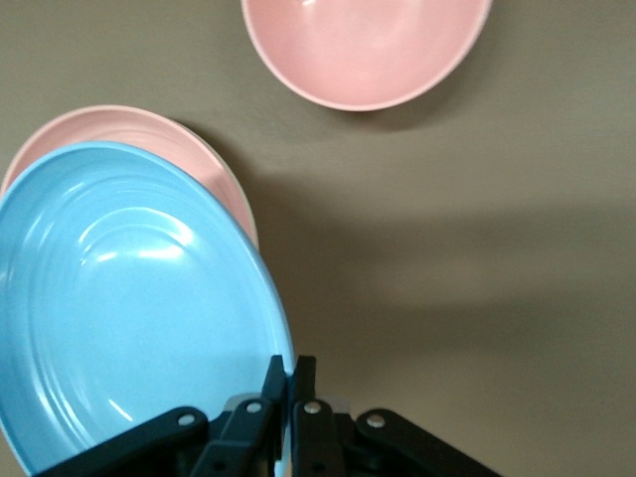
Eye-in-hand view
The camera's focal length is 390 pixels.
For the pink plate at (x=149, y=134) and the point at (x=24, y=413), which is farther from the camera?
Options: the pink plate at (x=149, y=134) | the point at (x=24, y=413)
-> the pink plate at (x=149, y=134)
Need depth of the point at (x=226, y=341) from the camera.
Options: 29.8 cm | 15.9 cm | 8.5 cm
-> 15.9 cm
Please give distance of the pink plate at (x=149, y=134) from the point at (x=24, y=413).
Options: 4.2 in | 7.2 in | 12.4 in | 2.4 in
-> 7.2 in
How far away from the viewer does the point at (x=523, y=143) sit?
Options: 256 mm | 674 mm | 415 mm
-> 256 mm
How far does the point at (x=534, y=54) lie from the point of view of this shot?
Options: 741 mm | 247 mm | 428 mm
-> 247 mm
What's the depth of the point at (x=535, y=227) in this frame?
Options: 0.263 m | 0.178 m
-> 0.263 m
